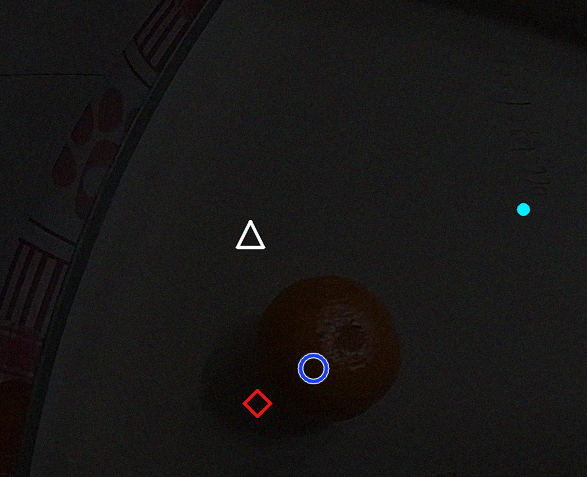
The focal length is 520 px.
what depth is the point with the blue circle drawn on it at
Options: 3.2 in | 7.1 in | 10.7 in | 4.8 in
4.8 in

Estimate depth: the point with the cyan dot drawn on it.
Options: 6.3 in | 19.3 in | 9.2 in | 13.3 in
6.3 in

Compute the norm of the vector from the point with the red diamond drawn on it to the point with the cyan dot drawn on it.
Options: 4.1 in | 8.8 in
4.1 in

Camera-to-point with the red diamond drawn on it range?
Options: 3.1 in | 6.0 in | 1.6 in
6.0 in

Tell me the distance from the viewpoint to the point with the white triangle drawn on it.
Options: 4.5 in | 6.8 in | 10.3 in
6.8 in

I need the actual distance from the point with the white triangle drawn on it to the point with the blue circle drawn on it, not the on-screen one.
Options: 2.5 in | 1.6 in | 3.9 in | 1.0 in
2.5 in

